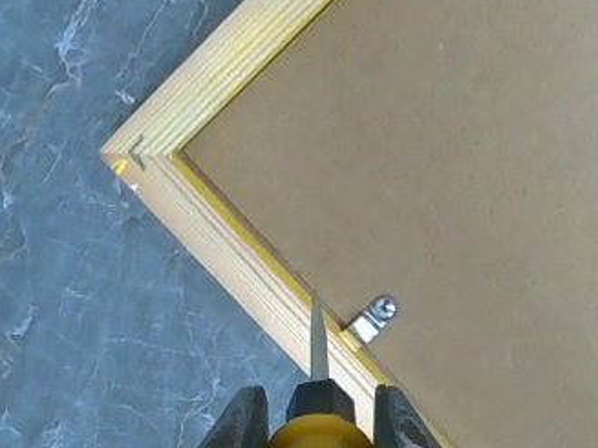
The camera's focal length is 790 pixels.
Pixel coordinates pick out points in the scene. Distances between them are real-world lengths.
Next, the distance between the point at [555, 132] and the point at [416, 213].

approx. 4.5 centimetres

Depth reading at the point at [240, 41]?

approx. 22.1 centimetres

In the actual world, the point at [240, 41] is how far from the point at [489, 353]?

approx. 11.7 centimetres

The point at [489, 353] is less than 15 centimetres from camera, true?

no

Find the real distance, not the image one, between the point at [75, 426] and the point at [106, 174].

approx. 9.1 centimetres

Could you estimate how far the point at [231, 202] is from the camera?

approx. 24.2 centimetres

